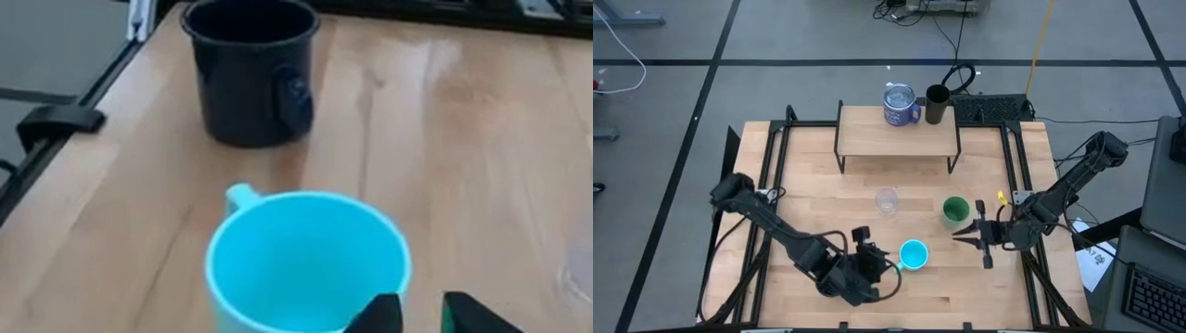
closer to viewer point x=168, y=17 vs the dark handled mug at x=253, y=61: the dark handled mug at x=253, y=61
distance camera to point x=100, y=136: 0.475 meters
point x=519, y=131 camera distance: 0.489 meters
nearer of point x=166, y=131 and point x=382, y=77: point x=166, y=131
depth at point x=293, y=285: 0.296 meters
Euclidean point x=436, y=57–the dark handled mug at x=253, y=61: 0.257 meters
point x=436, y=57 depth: 0.600 meters
